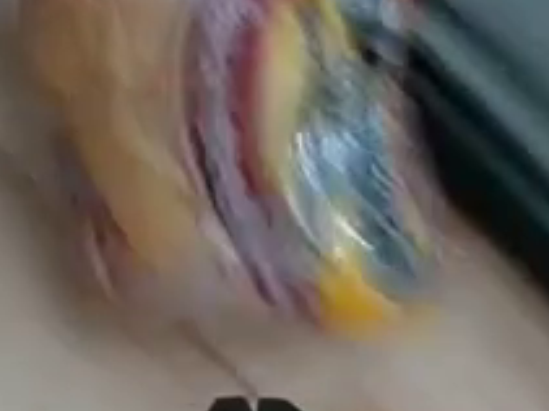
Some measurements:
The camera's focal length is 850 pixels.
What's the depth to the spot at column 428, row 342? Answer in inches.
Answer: Approximately 8.8 inches.
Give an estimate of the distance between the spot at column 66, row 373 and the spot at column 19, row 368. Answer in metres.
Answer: Approximately 0.010 metres.
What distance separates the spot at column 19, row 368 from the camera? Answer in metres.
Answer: Approximately 0.164 metres.
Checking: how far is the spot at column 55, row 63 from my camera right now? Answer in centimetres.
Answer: Approximately 16.5 centimetres.
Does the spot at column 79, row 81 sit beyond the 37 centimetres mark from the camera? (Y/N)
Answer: N.
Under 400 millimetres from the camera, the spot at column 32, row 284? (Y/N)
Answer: Y.
